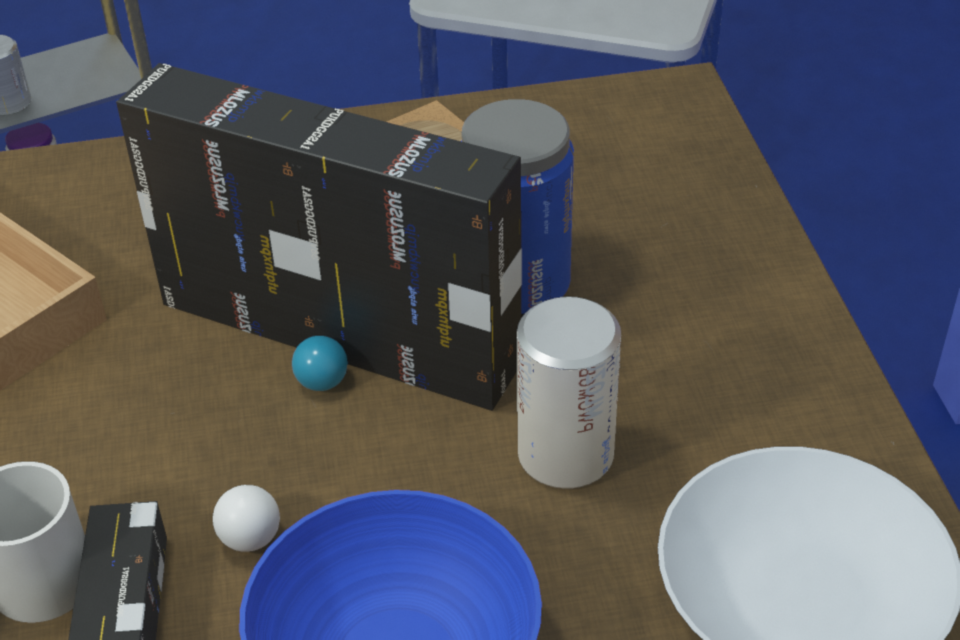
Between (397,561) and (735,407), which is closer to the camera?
(397,561)

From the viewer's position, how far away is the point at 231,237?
1037 mm

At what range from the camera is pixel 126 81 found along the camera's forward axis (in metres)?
2.421

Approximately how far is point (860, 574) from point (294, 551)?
35.7cm

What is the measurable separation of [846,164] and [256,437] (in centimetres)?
181.8

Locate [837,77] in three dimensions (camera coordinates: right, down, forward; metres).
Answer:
(0.692, -0.469, 2.808)

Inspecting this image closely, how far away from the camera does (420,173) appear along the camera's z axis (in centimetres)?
92.9

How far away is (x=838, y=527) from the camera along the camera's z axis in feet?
3.095

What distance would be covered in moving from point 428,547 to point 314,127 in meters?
0.288

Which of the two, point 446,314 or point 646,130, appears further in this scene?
point 646,130

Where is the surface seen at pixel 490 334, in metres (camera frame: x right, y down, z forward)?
(0.007, 0.010, 0.984)

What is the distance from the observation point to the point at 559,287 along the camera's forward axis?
110.4 centimetres

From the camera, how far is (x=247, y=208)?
3.310 ft

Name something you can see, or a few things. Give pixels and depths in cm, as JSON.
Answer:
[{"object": "ball", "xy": [319, 363], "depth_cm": 102.8}, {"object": "can", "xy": [567, 391], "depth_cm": 91.3}]

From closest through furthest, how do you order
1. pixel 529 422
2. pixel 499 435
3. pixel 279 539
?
pixel 279 539 < pixel 529 422 < pixel 499 435

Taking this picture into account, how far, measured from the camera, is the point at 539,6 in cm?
215.1

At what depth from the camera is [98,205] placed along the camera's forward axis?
48.02 inches

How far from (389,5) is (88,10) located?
63.4 cm
